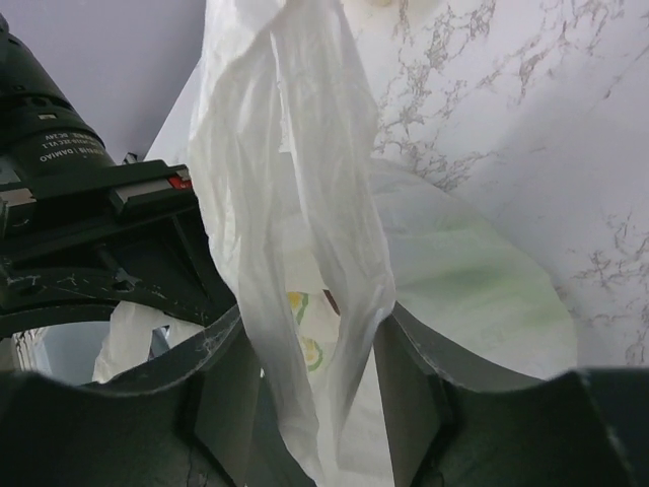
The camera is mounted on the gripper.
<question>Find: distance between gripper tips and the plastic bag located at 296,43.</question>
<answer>87 millimeters</answer>
